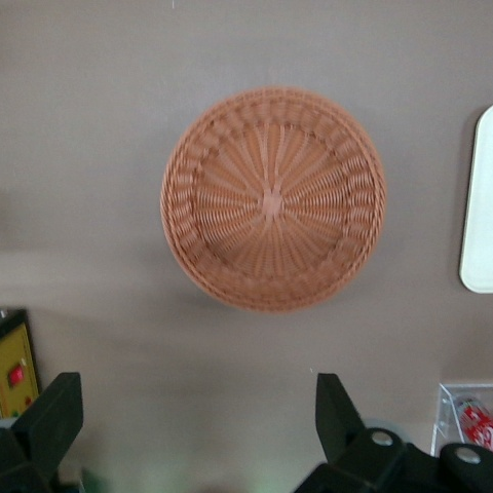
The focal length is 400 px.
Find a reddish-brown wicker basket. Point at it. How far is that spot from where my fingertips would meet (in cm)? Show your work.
Where the fingertips would meet: pixel (202, 379), depth ~ 16.3 cm
Reddish-brown wicker basket: pixel (273, 197), depth ~ 56.2 cm
Ahead = object depth - fingertip depth = 56.2 - 16.3 = 39.9 cm
Right of the fingertips ~ 7.1 cm
Down from the fingertips ~ -12.9 cm
Straight-line distance = sqrt(ahead**2 + right**2 + down**2) = sqrt(39.9**2 + 7.1**2 + (-12.9)**2) = 42.5 cm
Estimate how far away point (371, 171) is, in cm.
51.1
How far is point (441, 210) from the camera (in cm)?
56.7
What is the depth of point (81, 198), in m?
0.582
